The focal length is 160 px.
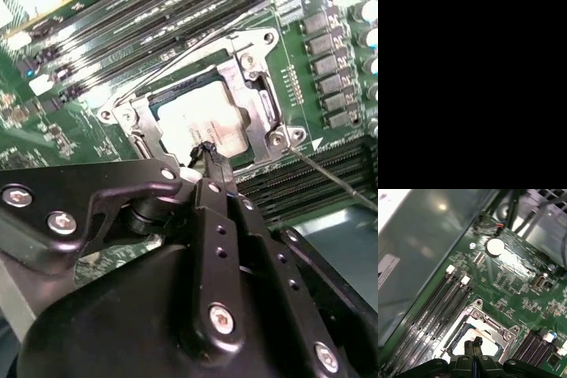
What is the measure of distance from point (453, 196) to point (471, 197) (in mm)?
43

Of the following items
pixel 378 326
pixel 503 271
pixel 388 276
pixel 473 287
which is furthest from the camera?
pixel 503 271

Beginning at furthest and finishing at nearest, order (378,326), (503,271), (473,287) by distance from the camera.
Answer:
(503,271) > (473,287) > (378,326)

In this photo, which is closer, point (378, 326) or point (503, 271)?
point (378, 326)

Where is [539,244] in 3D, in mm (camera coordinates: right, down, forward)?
(88, -52, 214)

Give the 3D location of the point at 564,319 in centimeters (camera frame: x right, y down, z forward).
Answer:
(11.4, 4.5, 20.0)

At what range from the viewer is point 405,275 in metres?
0.112

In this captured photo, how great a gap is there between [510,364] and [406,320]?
0.433 ft

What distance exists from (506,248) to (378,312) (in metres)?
0.155

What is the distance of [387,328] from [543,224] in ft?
0.776

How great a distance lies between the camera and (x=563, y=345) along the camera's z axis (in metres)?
0.198

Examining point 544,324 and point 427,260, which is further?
point 544,324

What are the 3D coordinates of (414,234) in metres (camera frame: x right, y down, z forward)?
(-0.032, -0.027, 0.085)

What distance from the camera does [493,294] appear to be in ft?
0.635

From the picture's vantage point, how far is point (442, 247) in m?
0.155

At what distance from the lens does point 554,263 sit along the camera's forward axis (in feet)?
0.658

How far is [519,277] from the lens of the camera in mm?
197

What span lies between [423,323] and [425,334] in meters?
0.014

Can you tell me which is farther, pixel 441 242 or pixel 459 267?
pixel 459 267

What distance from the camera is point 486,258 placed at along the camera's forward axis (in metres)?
0.194

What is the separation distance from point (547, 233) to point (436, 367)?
8.23 inches

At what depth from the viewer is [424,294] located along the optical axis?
0.186 m

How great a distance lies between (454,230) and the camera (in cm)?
15.5
